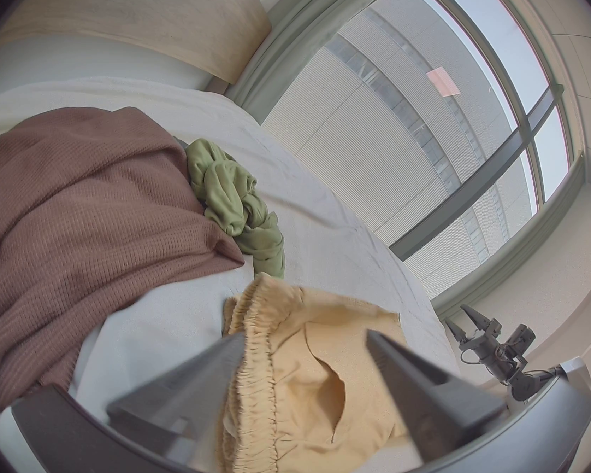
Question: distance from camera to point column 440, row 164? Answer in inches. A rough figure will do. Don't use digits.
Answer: Forty-one inches

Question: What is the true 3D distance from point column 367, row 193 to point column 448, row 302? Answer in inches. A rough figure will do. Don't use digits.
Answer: Fifty-two inches

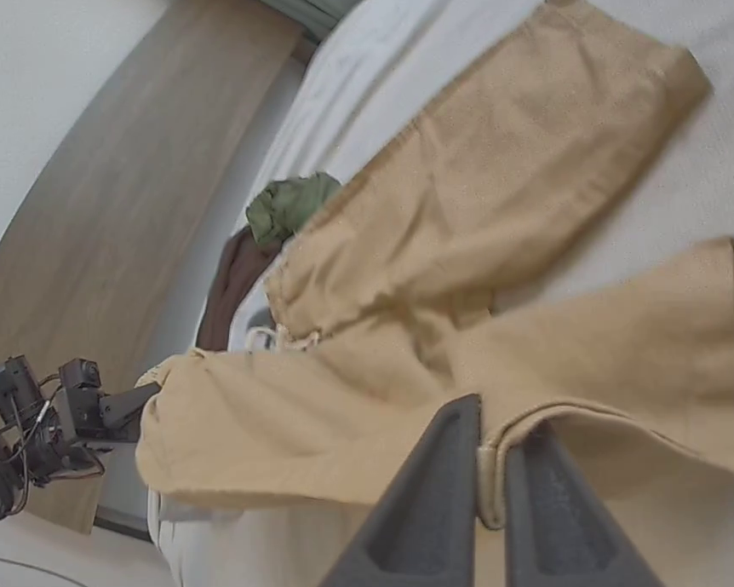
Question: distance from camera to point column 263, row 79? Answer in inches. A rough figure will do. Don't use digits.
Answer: Forty-nine inches

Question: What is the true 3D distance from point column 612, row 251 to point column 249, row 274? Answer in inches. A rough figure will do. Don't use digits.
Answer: Nineteen inches

